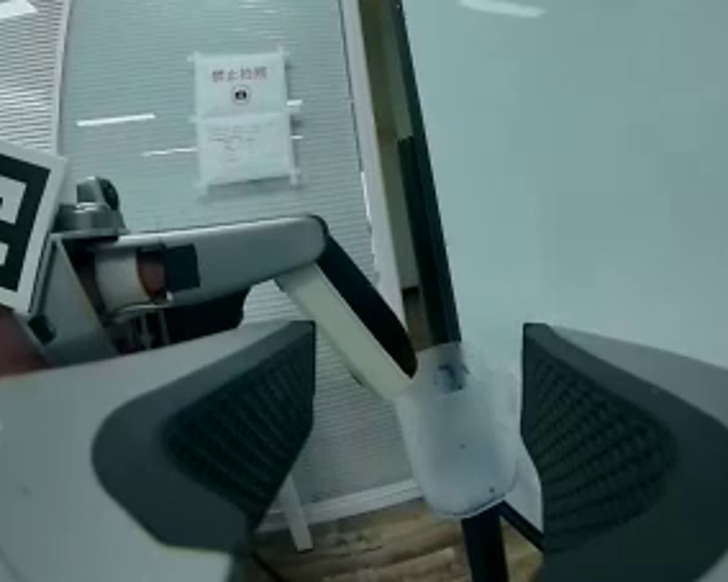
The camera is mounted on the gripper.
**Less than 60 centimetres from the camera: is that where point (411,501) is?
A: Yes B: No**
B: No

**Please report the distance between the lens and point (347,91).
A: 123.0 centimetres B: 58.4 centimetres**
A: 123.0 centimetres

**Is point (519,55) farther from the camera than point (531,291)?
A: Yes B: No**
B: No

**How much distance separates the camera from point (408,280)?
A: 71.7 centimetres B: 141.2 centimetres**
B: 141.2 centimetres

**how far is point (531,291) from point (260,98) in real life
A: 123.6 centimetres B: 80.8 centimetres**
A: 123.6 centimetres

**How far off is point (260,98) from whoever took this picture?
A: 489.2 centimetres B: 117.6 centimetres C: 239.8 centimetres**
B: 117.6 centimetres

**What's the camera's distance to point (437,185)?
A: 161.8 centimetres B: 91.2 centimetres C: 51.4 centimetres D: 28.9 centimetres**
D: 28.9 centimetres

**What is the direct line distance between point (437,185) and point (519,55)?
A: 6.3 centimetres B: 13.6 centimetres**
B: 13.6 centimetres

